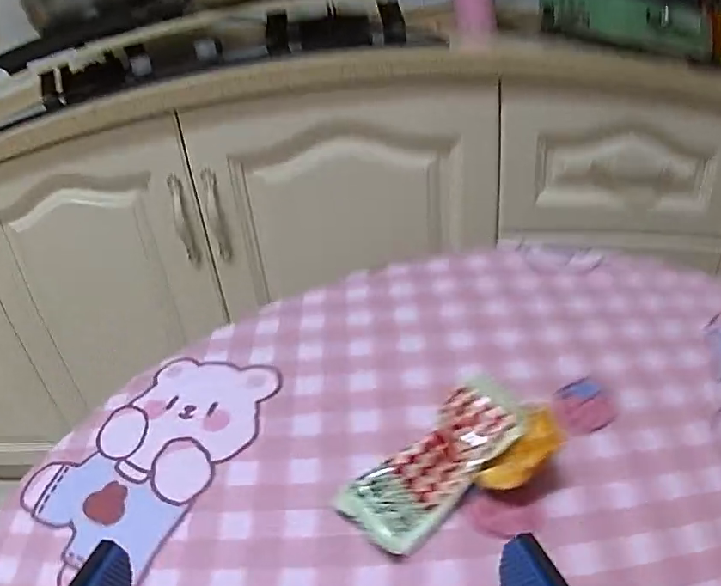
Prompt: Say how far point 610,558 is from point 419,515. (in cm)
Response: ~7.0 centimeters.

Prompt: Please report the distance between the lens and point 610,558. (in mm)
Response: ~149 millimeters.

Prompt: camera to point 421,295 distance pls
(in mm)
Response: ~288 millimeters.

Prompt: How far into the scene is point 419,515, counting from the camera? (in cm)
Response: ~16.7 centimeters.

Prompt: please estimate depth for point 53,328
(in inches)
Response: ~31.0 inches.

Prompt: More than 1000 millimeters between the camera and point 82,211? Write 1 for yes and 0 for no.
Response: 0

